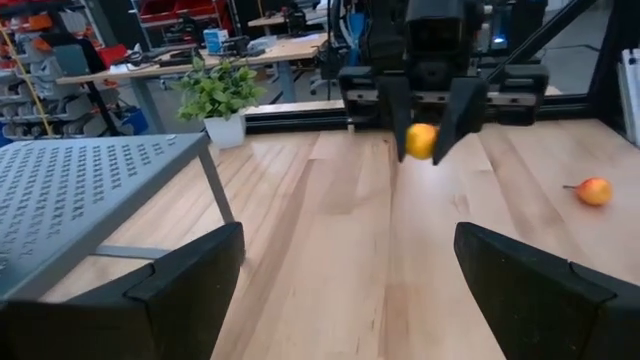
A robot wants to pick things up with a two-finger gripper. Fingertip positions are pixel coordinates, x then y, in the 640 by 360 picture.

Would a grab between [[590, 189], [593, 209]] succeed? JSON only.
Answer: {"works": true}

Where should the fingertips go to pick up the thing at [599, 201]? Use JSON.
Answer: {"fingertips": [[565, 196], [621, 202]]}

